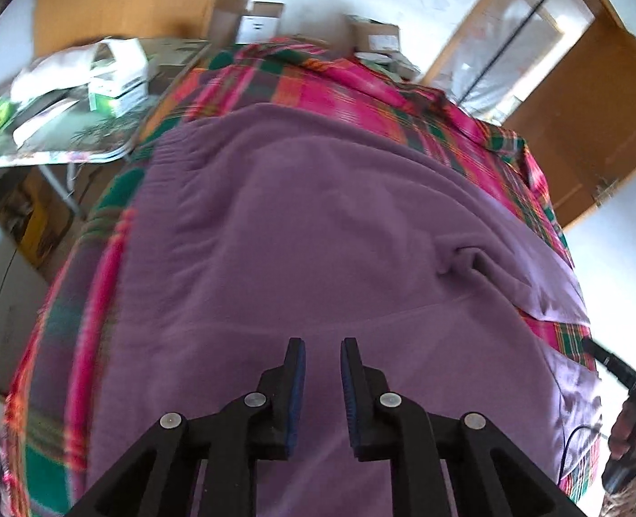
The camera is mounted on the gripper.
The point at (x=494, y=414) appears at a camera distance of 7 inches.
Comparing the point at (x=470, y=206) and the point at (x=517, y=279), the more distant object is the point at (x=470, y=206).
Measured from the camera, the point at (x=312, y=260) is 7 inches away.
In the comparison between the point at (x=192, y=322) and the point at (x=225, y=246), the closer to the camera is the point at (x=192, y=322).
The camera depth at the point at (x=451, y=451) is 2 inches.
